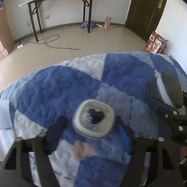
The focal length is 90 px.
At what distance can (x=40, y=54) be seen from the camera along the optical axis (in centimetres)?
83.9

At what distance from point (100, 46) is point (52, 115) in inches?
43.67

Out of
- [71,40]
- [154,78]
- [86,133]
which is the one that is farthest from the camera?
[71,40]

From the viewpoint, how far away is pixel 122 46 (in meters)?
1.101

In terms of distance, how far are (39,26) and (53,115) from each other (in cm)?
176.1

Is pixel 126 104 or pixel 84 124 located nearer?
pixel 84 124

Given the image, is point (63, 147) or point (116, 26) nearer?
point (63, 147)

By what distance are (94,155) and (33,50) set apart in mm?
1302

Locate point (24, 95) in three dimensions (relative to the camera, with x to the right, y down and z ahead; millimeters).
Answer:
(-111, 3, 111)

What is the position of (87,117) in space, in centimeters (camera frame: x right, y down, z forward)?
(-0.6, 2.5, 8.7)

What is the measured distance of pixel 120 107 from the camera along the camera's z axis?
125 mm

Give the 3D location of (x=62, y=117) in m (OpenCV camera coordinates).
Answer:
(-0.037, 0.029, 0.100)

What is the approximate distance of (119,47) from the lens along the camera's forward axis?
107.6 centimetres

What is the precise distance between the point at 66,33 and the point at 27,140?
150.9 cm

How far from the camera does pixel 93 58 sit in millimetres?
154

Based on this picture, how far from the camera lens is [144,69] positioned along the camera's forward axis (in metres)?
0.163

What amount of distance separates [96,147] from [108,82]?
9.9cm

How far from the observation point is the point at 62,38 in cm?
103.1

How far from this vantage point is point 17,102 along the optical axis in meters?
0.104

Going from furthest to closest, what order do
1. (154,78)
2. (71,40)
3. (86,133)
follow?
1. (71,40)
2. (154,78)
3. (86,133)

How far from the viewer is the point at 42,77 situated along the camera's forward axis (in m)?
0.125

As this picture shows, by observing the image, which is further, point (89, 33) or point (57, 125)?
point (89, 33)

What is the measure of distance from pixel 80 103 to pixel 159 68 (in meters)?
0.216
